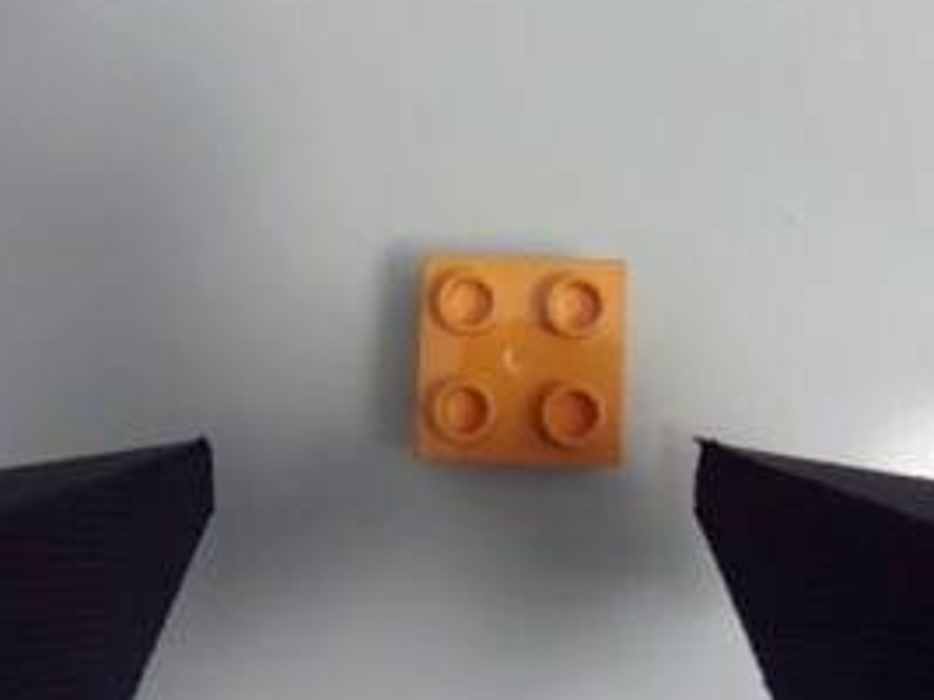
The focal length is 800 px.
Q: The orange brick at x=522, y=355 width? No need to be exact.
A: about 3 cm
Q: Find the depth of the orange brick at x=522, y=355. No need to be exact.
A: about 12 cm
